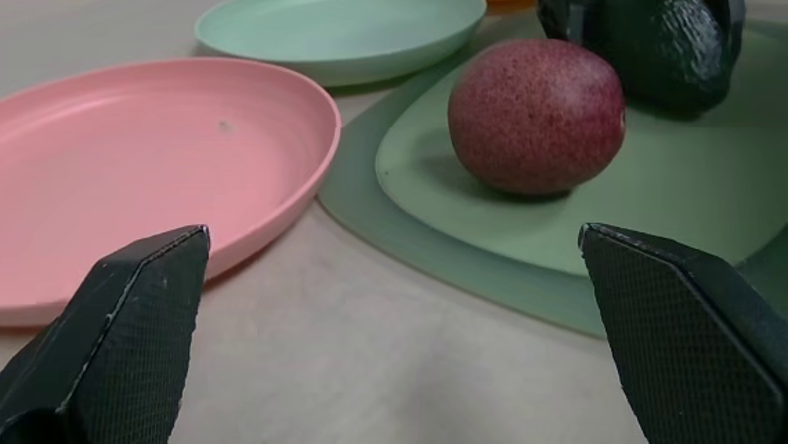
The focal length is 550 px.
Swinging the camera right or left: which one points it more at the avocado?
A. left B. right
B. right

To set a cup down right next to the avocado, which side of the image should it go on, right or left?
A. right B. left
A. right

If a waterline drawn on the image rose steadily from its bottom edge, which of the avocado or the fruit seen at x=537, y=104 would it reach first?
A. the fruit B. the avocado
A. the fruit

To drag a selection box from the center of the avocado to the center of the fruit seen at x=537, y=104 in top-origin pixel coordinates, would the y displacement be positive or negative?
A. negative B. positive
B. positive

